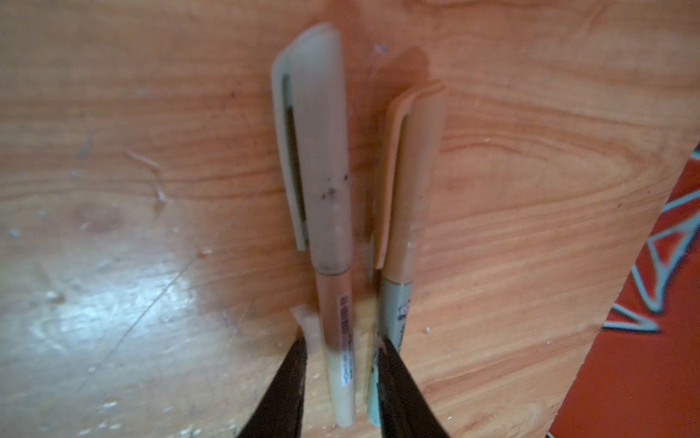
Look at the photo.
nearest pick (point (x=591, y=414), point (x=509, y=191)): point (x=509, y=191)
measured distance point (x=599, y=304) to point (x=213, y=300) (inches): 9
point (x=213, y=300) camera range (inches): 3
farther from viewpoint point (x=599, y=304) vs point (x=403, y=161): point (x=599, y=304)
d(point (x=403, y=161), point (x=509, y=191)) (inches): 2
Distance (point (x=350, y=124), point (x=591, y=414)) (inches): 16
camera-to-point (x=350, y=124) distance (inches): 3
